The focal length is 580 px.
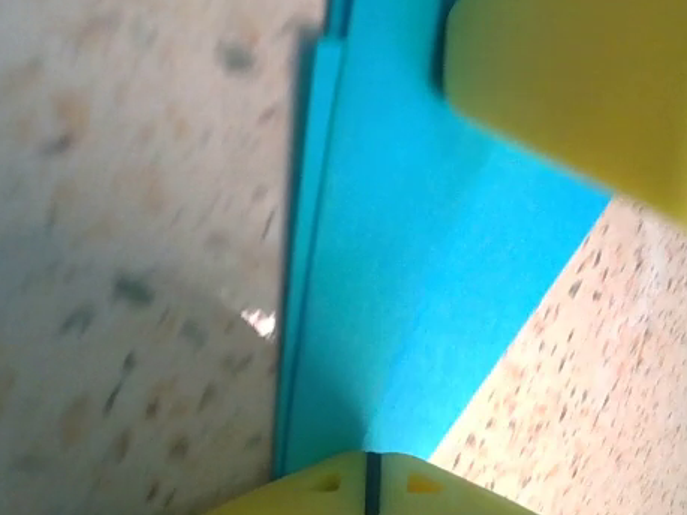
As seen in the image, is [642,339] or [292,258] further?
[642,339]

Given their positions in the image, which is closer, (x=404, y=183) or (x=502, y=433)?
(x=404, y=183)

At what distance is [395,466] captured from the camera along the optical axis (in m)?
0.08

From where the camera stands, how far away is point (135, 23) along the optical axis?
55 millimetres

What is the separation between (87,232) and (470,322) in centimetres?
6.7

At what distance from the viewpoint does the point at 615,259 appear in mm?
136

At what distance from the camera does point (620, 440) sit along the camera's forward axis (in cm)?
17.3

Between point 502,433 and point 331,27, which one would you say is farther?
point 502,433

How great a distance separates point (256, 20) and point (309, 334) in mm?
39

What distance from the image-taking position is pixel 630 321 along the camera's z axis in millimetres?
153

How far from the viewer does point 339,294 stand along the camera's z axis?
0.08 m

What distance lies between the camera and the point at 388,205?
82mm

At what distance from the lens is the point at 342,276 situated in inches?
3.13

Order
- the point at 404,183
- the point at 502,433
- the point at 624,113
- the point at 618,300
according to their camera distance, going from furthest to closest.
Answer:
the point at 618,300, the point at 502,433, the point at 404,183, the point at 624,113

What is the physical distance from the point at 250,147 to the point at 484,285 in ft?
0.18

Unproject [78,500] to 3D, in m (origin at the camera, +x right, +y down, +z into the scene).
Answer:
(-0.029, 0.027, 0.064)

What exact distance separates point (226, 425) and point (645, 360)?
141 millimetres

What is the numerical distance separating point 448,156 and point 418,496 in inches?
1.89

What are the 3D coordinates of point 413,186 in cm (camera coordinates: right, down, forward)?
(1.0, -1.0, 8.4)

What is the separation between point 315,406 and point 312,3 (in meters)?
0.05

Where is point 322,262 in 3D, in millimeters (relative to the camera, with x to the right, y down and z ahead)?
(-3, 1, 77)

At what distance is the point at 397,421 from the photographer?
97 millimetres

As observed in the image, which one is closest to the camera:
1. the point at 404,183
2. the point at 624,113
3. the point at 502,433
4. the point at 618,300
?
the point at 624,113
